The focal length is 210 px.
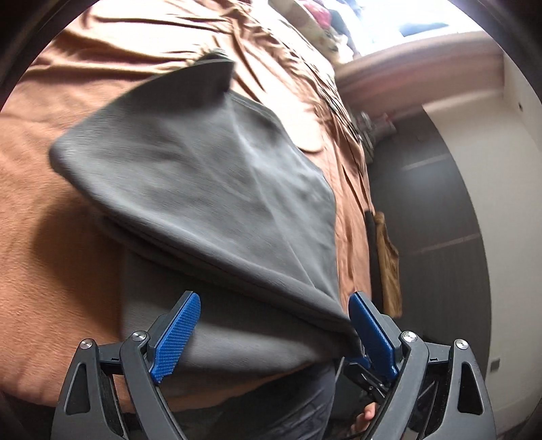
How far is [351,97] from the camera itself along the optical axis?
1392 mm

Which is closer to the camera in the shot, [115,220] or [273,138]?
[115,220]

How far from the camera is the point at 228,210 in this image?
17.0 centimetres

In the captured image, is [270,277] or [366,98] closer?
[270,277]

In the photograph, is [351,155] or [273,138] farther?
[351,155]

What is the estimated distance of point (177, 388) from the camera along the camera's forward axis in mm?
107

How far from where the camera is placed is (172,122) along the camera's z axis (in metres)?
0.14

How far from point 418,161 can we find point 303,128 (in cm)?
158.2

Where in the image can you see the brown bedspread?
(61, 237)

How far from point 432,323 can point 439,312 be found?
0.10m

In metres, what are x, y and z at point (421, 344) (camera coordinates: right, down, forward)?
(0.062, 0.046, 0.061)

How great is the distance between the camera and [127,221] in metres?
0.10

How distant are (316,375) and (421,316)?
1.33m

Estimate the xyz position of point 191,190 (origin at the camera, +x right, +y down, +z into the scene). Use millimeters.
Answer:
(-61, -32, 147)

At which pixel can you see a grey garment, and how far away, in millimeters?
(210, 189), 161 millimeters

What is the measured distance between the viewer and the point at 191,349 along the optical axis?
0.11m

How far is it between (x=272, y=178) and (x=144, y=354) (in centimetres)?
22.5

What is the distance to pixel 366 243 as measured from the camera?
1.861 ft

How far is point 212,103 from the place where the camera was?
0.17 meters
